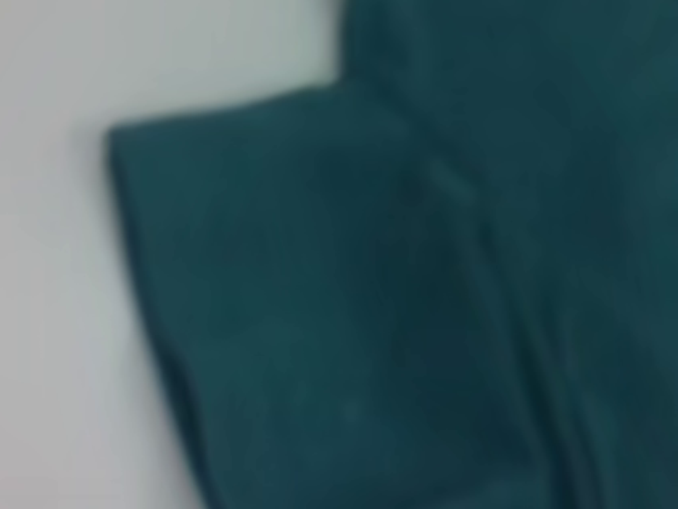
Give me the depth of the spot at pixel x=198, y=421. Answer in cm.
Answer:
21.8
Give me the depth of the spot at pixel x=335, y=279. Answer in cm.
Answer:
25.0
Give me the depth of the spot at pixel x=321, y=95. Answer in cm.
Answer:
27.7
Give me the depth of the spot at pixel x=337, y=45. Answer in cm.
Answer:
29.0
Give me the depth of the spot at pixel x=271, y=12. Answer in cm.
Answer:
28.6
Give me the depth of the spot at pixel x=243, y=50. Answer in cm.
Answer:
27.5
